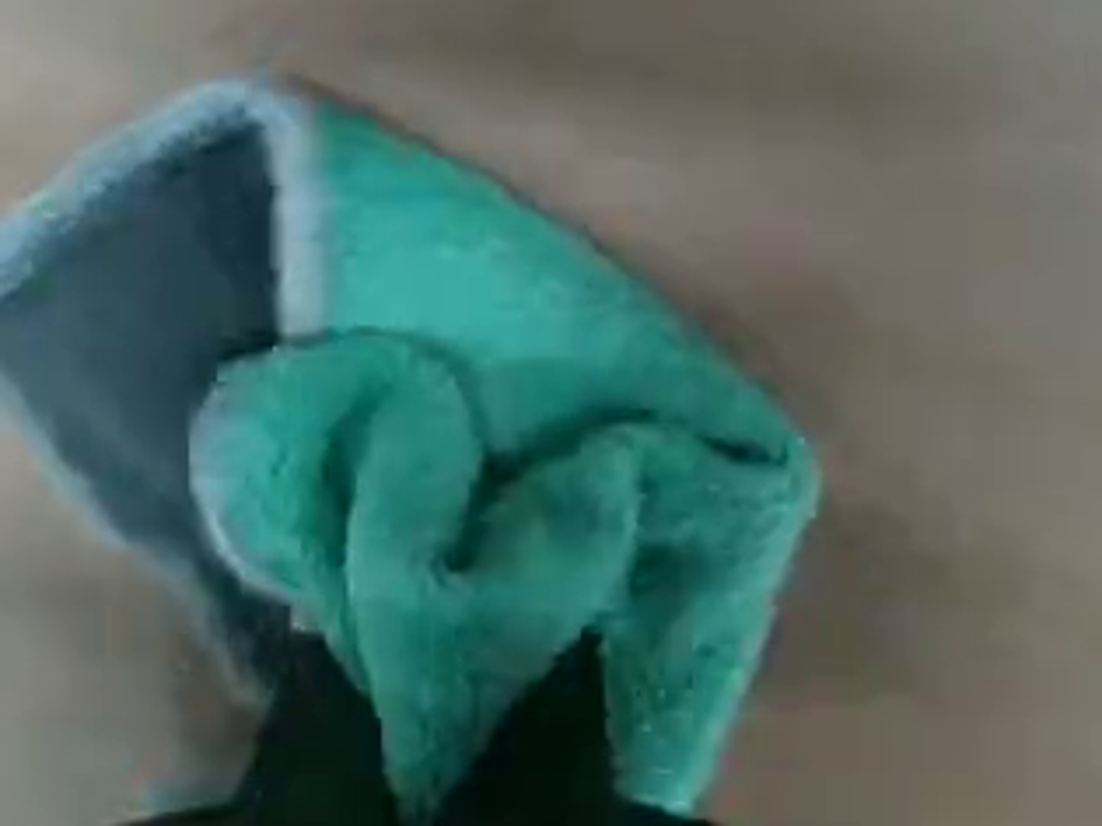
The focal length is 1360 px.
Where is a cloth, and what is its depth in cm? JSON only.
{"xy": [341, 383], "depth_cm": 13.9}
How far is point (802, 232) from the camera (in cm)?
15.5
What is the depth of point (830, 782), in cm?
18.6
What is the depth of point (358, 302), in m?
0.144
